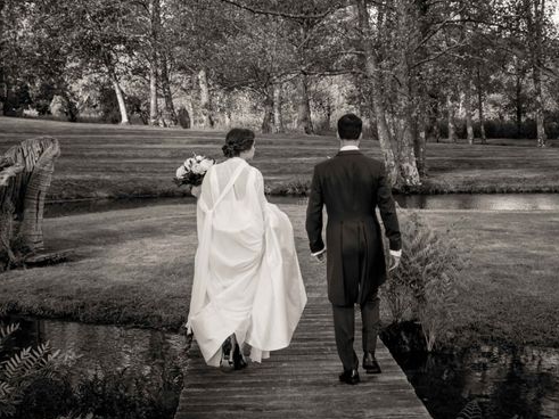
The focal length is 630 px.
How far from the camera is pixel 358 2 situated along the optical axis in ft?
78.2

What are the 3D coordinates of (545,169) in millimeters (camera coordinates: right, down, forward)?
(13687, -2077, 31997)

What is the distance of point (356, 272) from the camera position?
18.6ft

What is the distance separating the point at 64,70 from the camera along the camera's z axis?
51.7 meters

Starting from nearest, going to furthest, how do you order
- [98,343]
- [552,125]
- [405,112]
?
[98,343]
[405,112]
[552,125]

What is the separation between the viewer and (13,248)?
13323 millimetres

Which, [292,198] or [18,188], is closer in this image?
[18,188]

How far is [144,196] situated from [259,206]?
2284 cm

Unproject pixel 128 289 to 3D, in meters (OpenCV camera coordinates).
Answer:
(-2.70, 1.44, 11.45)

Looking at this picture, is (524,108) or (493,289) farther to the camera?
(524,108)

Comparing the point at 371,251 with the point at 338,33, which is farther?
the point at 338,33

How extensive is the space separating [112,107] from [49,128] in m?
23.0

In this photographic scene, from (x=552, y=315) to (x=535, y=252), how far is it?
174 inches

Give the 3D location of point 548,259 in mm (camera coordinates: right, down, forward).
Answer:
(5683, 1048, 13164)

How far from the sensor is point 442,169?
33222mm

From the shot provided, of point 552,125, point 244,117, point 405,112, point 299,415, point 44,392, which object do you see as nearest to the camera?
point 299,415

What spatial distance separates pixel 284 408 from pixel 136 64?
53.3m

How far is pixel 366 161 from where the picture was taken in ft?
18.6

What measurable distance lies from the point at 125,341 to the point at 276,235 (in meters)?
4.37

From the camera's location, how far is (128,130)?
141 feet

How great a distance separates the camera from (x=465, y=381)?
26.8 ft

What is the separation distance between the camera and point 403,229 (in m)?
9.36

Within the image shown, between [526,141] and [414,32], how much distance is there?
1335 inches
